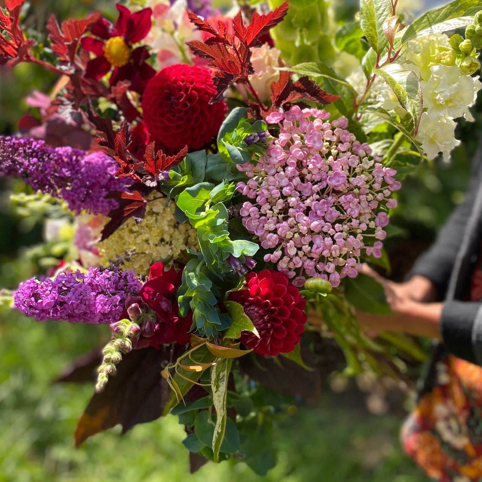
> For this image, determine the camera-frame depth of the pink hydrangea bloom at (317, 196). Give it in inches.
25.7 inches
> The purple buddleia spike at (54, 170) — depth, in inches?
26.9 inches
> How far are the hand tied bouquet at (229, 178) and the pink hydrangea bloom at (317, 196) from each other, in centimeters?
7.4 centimeters
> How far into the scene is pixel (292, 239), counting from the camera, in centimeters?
65.2 centimeters
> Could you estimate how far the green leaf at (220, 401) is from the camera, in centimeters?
64.6 centimeters
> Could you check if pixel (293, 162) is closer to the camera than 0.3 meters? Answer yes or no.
no
